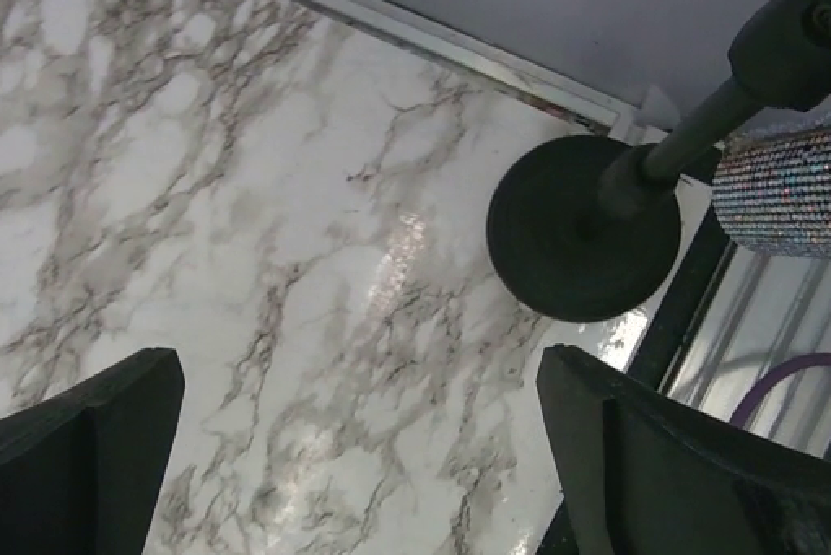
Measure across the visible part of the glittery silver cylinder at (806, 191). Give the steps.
Actual size ≈ 3.3 cm
Edges: (806, 127), (806, 256)
Apparent size = 256 - 127 = 129 px
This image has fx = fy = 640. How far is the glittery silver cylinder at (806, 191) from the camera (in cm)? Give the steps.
Depth = focal length * actual size / apparent size = 640 * 3.3 / 129 = 16.4 cm
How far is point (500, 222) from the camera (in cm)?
37.8
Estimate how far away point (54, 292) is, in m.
0.422
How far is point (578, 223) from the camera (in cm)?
36.3
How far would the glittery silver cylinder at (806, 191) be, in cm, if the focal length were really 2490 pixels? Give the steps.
Depth = focal length * actual size / apparent size = 2490 * 3.3 / 129 = 63.7 cm
